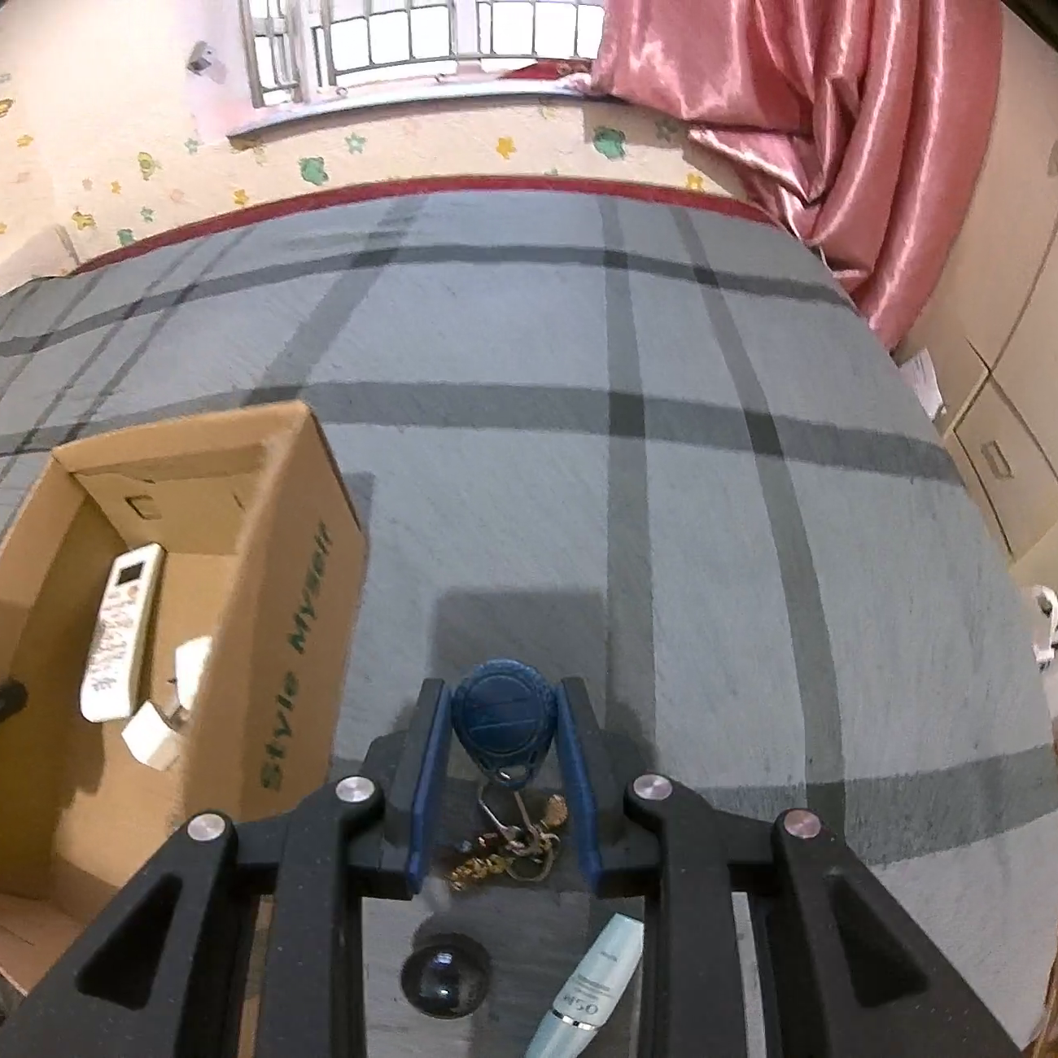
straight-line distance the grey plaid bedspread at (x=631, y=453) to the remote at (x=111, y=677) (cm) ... 38.2
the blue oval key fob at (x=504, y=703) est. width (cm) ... 2.8
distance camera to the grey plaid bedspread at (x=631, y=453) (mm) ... 346
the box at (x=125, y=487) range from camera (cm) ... 25.9
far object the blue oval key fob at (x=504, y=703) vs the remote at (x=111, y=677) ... remote
